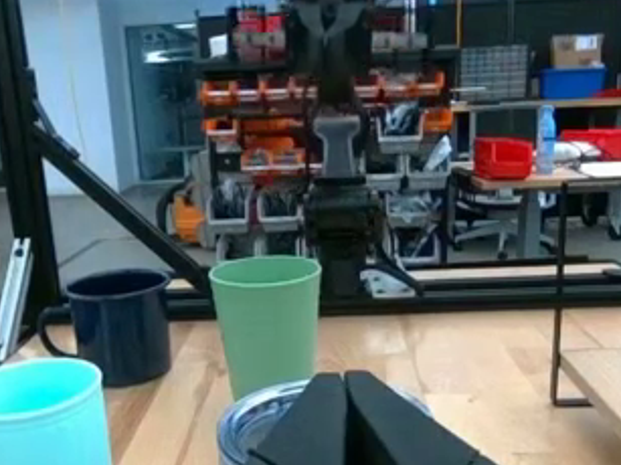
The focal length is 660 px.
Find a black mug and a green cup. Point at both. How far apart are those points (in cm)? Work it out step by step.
Black mug: at (122, 344), depth ≈ 58.9 cm
Green cup: at (280, 296), depth ≈ 46.5 cm
Difference across the image ≈ 14.9 cm
Depth difference = 58.9 - 46.5 = 12.4 cm
Total distance = √(difference across the image² + depth difference²) = √(14.9² + 12.4²) = 19.4 cm
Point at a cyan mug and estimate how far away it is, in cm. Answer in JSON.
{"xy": [23, 417], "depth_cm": 35.5}
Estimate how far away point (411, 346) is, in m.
0.660
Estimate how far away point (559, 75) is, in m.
4.316
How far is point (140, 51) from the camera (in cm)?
496.0
